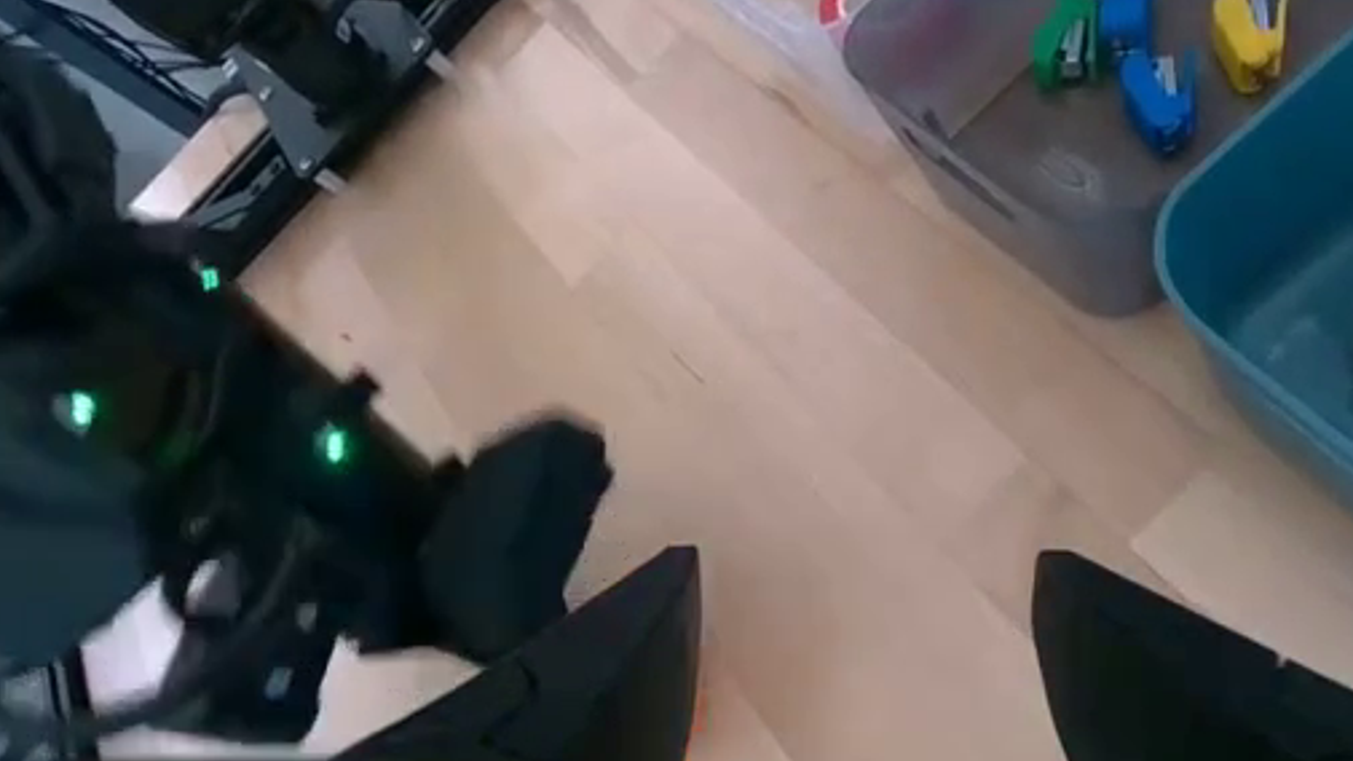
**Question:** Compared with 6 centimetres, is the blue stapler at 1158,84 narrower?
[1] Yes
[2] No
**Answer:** 1

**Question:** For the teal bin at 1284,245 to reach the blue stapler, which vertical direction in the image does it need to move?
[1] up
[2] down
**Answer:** 1

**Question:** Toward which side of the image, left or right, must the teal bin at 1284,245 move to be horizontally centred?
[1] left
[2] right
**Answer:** 1

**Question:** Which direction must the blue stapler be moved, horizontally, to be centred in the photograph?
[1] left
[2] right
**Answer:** 1

